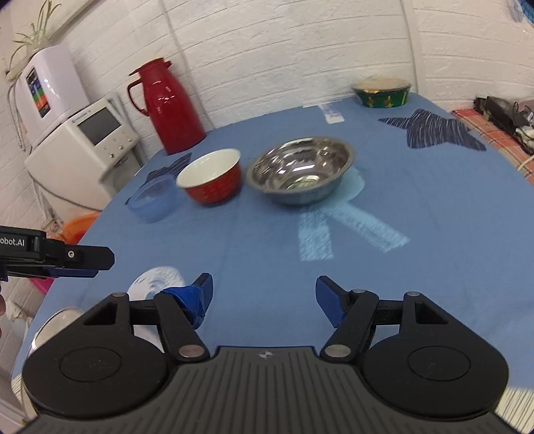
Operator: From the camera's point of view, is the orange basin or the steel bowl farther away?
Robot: orange basin
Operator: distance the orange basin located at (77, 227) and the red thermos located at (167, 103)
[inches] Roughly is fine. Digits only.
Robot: 24
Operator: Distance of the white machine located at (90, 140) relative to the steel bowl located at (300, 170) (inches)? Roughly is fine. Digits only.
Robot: 26
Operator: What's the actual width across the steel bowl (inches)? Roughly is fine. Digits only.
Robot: 5
